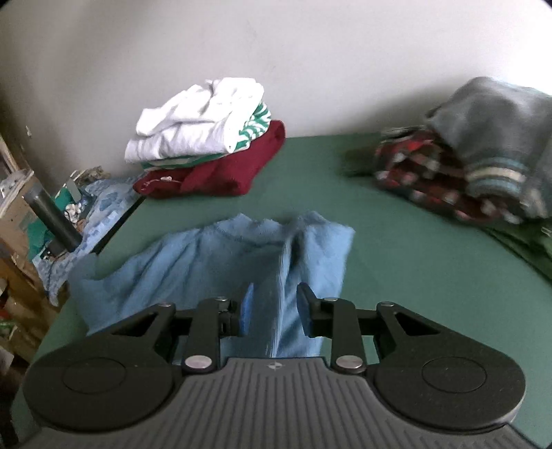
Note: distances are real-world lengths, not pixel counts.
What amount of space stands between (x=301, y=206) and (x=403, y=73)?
10.22 inches

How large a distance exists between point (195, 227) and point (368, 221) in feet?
0.76

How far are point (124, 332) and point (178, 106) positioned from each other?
1.191 feet

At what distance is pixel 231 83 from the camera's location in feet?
1.13

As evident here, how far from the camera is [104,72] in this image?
19.23 inches

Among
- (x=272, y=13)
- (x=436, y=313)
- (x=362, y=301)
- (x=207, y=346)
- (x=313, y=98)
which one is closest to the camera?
(x=207, y=346)

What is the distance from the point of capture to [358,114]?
382 mm

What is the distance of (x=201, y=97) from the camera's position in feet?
1.12

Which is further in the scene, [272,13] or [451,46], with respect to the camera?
[272,13]

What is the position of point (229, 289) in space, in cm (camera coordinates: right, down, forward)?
(-4.8, 6.2, 24.8)

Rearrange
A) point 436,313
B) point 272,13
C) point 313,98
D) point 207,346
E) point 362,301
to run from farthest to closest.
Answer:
point 313,98
point 272,13
point 362,301
point 436,313
point 207,346

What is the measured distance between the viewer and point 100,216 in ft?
1.81

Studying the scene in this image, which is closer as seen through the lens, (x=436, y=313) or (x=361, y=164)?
(x=436, y=313)

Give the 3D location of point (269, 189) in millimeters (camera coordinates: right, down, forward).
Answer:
(-10, -54, 360)

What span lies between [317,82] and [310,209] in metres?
0.23

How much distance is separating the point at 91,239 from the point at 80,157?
686 millimetres

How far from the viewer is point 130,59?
43.9cm

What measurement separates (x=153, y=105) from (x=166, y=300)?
0.51 meters

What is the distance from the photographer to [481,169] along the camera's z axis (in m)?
0.19

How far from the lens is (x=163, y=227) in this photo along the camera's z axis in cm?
38.1

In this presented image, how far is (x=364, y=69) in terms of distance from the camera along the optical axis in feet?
1.05

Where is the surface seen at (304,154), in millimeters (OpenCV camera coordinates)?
(46, -118, 402)

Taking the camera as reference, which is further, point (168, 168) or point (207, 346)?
point (168, 168)
